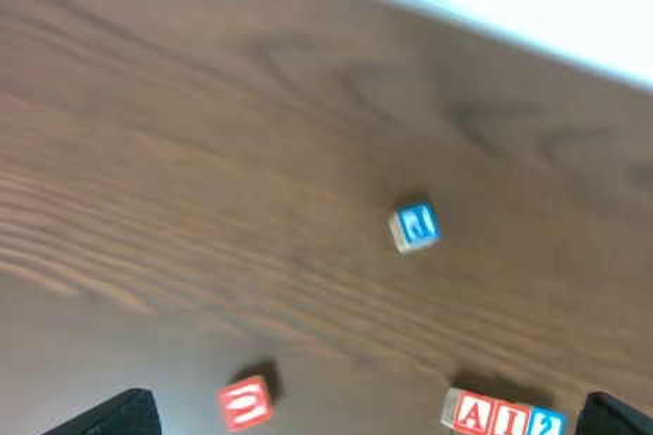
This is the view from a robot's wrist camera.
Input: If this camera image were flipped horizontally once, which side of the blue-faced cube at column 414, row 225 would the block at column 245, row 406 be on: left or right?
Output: right
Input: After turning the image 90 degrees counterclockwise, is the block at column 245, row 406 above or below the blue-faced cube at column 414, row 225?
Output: below
